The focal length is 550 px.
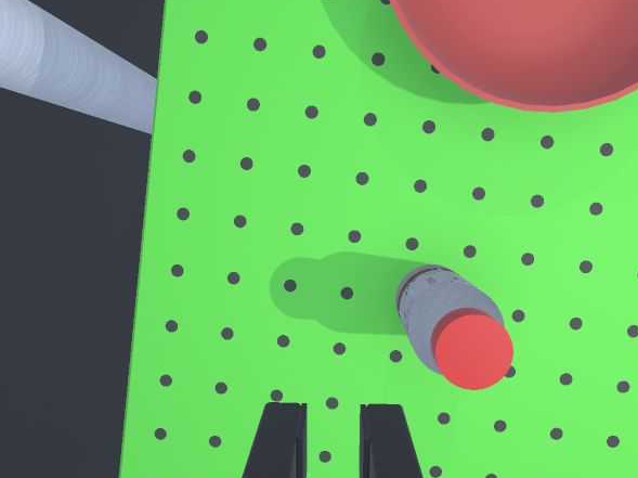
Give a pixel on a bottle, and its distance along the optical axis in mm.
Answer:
(454,327), 210 mm

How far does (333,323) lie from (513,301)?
10.5 cm

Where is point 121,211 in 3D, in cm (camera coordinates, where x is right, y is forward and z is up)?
(-44.9, 125.6, 6.1)

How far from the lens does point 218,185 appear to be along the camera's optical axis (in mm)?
316

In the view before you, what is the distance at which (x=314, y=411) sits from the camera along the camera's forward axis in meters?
0.324

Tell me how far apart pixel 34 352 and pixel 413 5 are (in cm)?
130.2

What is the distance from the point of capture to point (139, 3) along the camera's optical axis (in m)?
1.217

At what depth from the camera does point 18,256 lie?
1276 mm

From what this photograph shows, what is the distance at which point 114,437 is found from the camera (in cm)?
130.1

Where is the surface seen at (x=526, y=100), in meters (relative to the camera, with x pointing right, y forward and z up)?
(0.101, 0.265, 0.067)

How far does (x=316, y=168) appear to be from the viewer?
0.312 metres

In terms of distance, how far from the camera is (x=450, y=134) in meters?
0.307

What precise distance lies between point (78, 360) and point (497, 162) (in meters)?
1.231

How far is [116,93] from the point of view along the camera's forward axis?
2.330 feet

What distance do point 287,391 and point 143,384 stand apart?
0.283 ft
